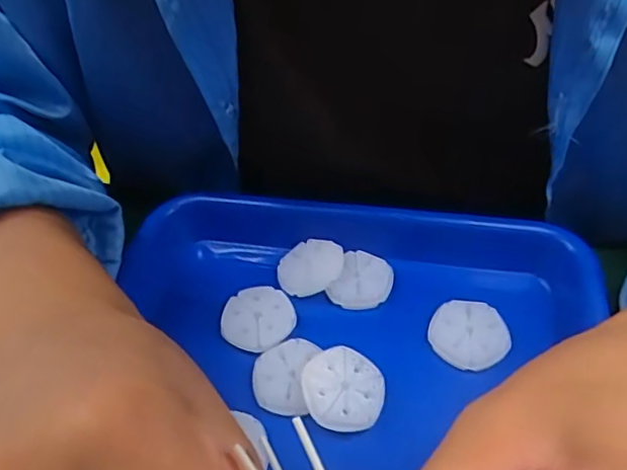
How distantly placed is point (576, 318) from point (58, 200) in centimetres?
24.8

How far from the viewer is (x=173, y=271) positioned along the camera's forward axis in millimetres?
343

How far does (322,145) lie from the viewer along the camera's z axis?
50.1 centimetres

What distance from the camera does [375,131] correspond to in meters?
0.50

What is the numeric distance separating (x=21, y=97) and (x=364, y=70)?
284mm

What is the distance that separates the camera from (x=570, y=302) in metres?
0.29

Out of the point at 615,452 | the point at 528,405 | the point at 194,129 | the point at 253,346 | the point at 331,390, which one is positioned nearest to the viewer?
the point at 615,452

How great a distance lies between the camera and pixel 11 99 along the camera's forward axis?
0.970 ft

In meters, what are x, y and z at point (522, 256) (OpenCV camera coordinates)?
(0.114, 0.012, 0.317)

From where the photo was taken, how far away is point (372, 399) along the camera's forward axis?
265 millimetres

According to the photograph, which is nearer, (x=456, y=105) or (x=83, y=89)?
(x=83, y=89)

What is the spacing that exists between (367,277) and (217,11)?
154 millimetres

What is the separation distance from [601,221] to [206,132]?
0.23 m

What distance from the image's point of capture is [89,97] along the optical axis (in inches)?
12.39

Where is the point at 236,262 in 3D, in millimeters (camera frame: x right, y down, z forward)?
(-48, 17, 359)

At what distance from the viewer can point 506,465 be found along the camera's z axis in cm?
15.5

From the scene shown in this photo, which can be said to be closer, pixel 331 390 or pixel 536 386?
pixel 536 386

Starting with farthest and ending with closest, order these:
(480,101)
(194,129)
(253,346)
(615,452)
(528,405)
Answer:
(480,101)
(194,129)
(253,346)
(528,405)
(615,452)

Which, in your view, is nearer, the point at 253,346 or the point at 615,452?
the point at 615,452

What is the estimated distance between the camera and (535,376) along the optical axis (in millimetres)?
172

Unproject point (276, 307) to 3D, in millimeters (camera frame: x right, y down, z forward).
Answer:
(-20, 38, 306)

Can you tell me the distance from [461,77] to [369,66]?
79 millimetres

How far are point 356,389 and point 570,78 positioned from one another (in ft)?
0.54
